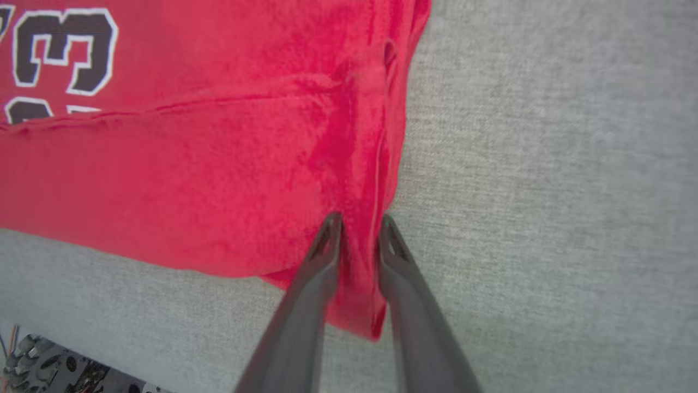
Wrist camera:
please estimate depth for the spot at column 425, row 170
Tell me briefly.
That's 10.3 centimetres.
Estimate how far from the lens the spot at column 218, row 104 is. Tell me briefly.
11.2 centimetres from the camera.
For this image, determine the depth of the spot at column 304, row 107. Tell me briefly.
I'd estimate 10.4 centimetres.
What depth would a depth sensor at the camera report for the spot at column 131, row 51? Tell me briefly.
Close to 12.2 centimetres.
